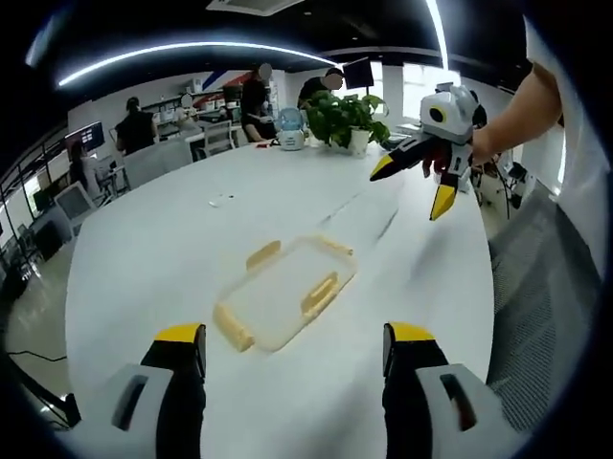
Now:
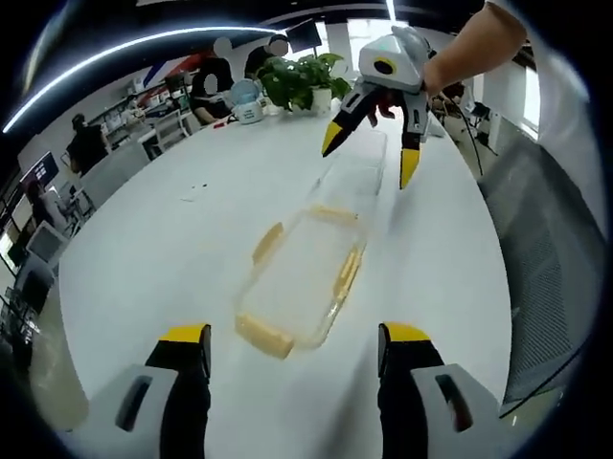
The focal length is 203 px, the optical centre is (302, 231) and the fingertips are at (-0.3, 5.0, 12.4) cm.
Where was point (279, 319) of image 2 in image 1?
[250, 319]
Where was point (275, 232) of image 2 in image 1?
[272, 248]
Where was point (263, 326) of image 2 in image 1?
[233, 319]
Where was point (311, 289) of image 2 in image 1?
[287, 302]
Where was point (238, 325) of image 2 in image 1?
[215, 313]
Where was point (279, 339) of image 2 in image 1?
[240, 333]
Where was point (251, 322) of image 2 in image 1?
[225, 313]
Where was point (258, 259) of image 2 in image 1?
[251, 266]
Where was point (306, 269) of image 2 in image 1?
[289, 285]
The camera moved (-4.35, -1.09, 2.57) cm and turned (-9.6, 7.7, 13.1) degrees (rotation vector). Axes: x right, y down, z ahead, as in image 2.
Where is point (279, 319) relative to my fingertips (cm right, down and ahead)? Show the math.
Match in image 1: (250, 319)
Lens distortion: small
Corrected for the turn = (250, 319) rotated by (9.6, -7.7, -13.1) degrees = (242, 296)
Shift in x = 242 − 279 = -37 px
Pixels from centre = 242 − 302 = -60 px
Depth = (focal length × move right − pixels from centre × move ahead) ÷ shift = (203 × (-4.35) − (-60) × 2.57) ÷ (-37) = (-883.05 − (-154.2)) ÷ (-37) = -728.85 ÷ (-37) = 19.7 cm
Right of the camera ≈ -2.3 cm
Down from the camera ≈ 9.2 cm
Offset = (right, down, depth) − fingertips = (-2.3, 9.2, 19.7) − (-0.3, 5.0, 12.4) = (-2.0, 4.2, 7.3) cm
Is that point where the fingertips would close? no
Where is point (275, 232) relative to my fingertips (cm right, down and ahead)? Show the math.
Match in image 1: (272, 248)
Lens distortion: small
Corrected for the turn = (272, 248) rotated by (9.6, -7.7, -13.1) degrees = (245, 224)
Shift in x = 245 − 275 = -30 px
Pixels from centre = 245 − 302 = -57 px
Depth = (focal length × move right − pixels from centre × move ahead) ÷ shift = (203 × (-4.35) − (-57) × 2.57) ÷ (-30) = (-883.05 − (-146.49)) ÷ (-30) = -736.56 ÷ (-30) = 24.6 cm
Right of the camera = (x − centre x) × depth ÷ focal length = (275 − 302) × 24.6 ÷ 203 = -3.3 cm
Down from the camera = (y − centre y) × depth ÷ focal length = (232 − 231) × 24.6 ÷ 203 = 0.1 cm
Offset = (right, down, depth) − fingertips = (-3.3, 0.1, 24.6) − (-0.3, 5.0, 12.4) = (-3.0, -4.9, 12.2) cm
Is that point where the fingertips would close? no
